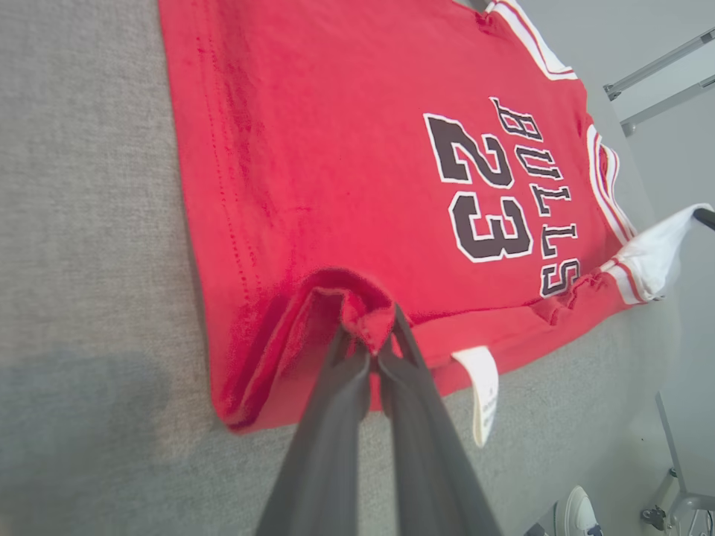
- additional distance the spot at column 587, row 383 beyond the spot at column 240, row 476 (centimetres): 15.7
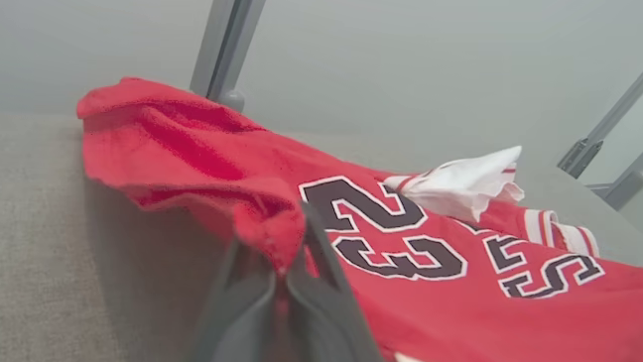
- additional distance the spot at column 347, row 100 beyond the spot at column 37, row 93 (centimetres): 28.1
